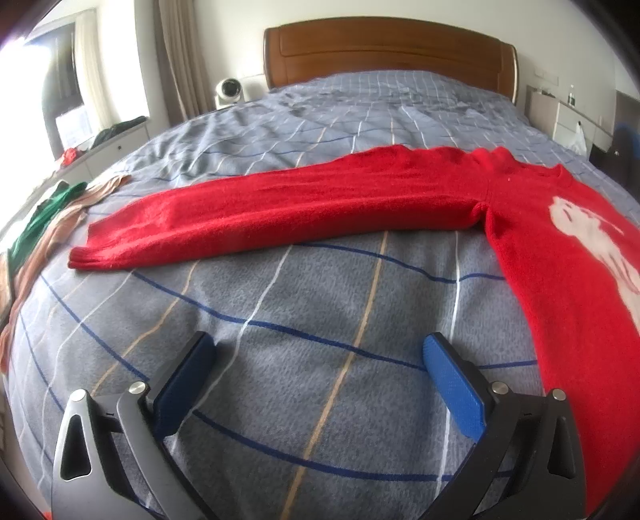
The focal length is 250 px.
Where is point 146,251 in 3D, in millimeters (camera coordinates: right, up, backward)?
(-107, 8, -128)

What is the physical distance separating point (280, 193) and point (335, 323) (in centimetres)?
10.2

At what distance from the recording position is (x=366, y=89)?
0.93 metres

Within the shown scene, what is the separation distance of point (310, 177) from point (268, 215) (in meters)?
0.07

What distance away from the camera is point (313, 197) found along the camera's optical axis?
155 mm

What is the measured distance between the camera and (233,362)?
0.284 ft

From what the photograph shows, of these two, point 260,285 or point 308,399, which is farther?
point 260,285

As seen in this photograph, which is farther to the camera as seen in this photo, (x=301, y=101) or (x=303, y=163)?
(x=301, y=101)

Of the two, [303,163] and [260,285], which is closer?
[260,285]

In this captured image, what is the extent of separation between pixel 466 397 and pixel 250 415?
0.231ft

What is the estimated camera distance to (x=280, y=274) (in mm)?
119

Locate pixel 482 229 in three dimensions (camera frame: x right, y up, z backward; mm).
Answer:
(109, 23, -136)

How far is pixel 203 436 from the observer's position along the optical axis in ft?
0.21

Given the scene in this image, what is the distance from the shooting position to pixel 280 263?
0.12m

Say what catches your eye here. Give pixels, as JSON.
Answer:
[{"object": "green garment", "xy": [43, 216]}, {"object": "wooden headboard", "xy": [387, 47]}, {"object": "red sweater", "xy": [560, 255]}]

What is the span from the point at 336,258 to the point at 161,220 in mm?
127

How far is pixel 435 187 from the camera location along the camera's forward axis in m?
0.16

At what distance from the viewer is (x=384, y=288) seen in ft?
0.35
